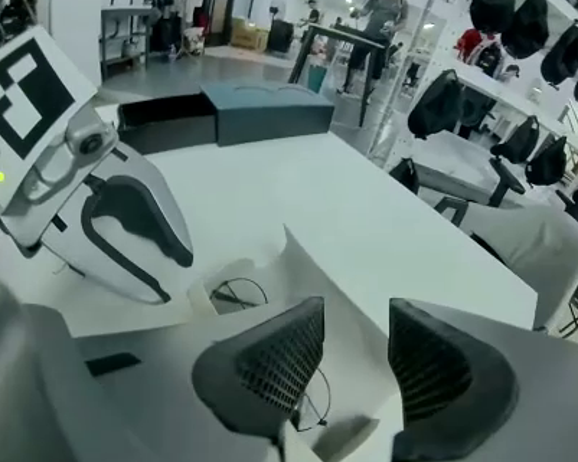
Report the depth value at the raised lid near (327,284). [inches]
8.7
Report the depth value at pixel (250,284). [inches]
8.5
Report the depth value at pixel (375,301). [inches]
8.2
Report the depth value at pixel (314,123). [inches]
16.7
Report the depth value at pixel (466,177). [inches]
28.0
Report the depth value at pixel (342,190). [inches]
12.9
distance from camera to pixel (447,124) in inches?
21.0
